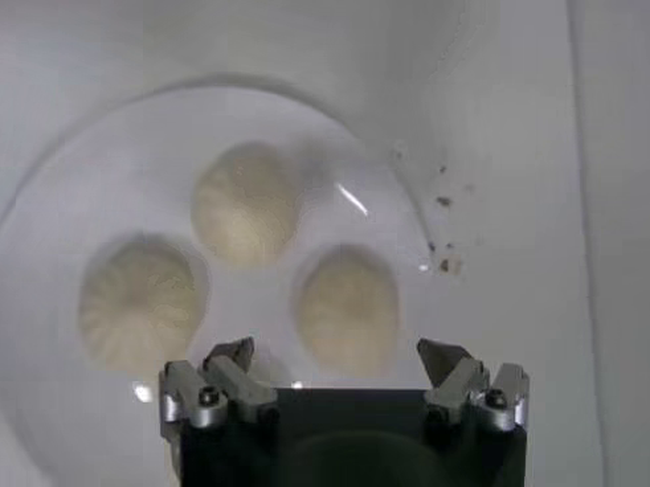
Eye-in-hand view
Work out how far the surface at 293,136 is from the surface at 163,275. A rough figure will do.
14 cm.
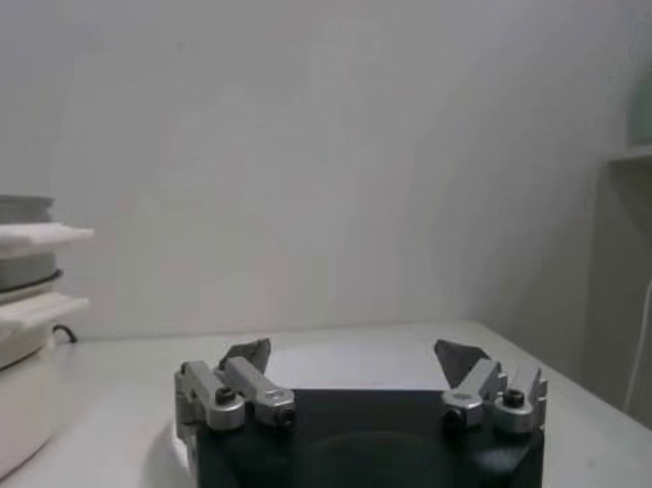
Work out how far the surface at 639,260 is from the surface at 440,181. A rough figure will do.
42 cm.
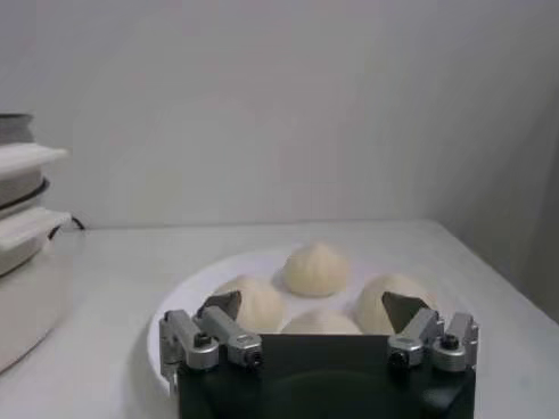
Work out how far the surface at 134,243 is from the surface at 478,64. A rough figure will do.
66 cm.
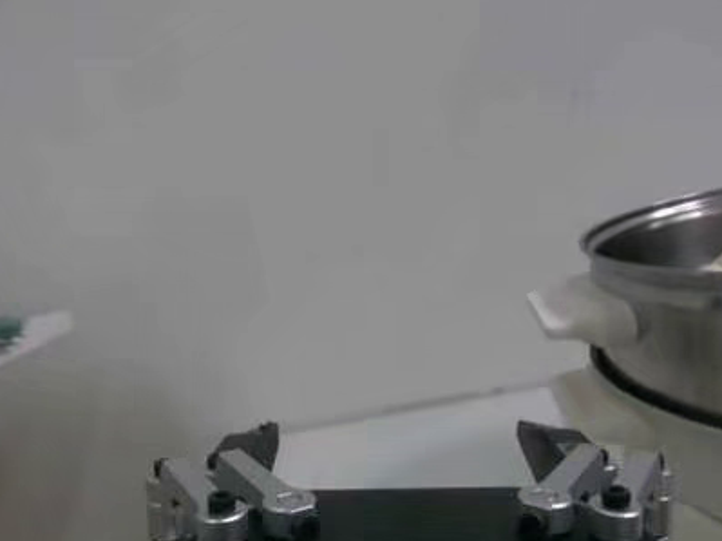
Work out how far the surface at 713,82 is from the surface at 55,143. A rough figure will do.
73 cm.
